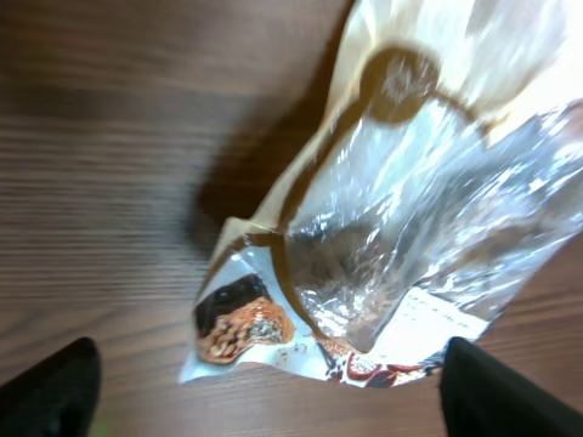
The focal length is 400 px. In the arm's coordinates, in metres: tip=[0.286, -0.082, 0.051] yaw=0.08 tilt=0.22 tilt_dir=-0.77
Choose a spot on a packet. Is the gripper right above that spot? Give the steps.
Packet: at (476, 151)
Spot straight below the gripper: (243, 252)
Error right in the image ≈ 0.078 m
Error up in the image ≈ 0.027 m
Image right, in the arm's axes = (cos(yaw), sin(yaw)) = (cos(0.08), sin(0.08)) = (0.997, 0.080)
Image up, in the arm's axes = (-sin(yaw), cos(yaw)) = (-0.080, 0.997)
Move = error right * image right + error up * image up = 0.078 * (0.997, 0.080) + 0.027 * (-0.080, 0.997) = (0.076, 0.033) m
New position = tip + move = (0.286, -0.082) + (0.076, 0.033) = (0.362, -0.049) m
Distance to move = sqrt(0.076^2 + 0.033^2) = 0.083 m
Lined up (within 0.02 m)? 0.083 >= 0.02, so no
